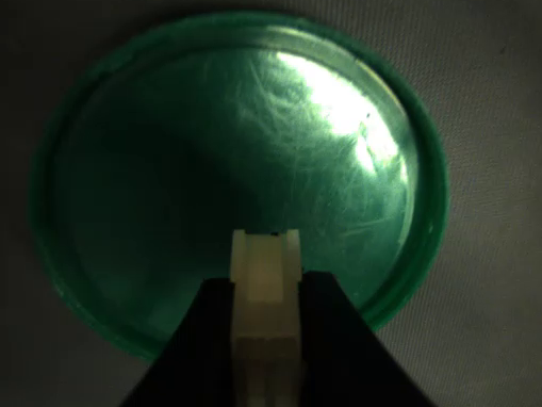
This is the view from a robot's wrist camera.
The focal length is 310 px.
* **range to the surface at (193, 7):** 10.6 cm
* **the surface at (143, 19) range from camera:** 10.3 cm
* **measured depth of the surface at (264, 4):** 10.9 cm
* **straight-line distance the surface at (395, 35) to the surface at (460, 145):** 7.0 cm
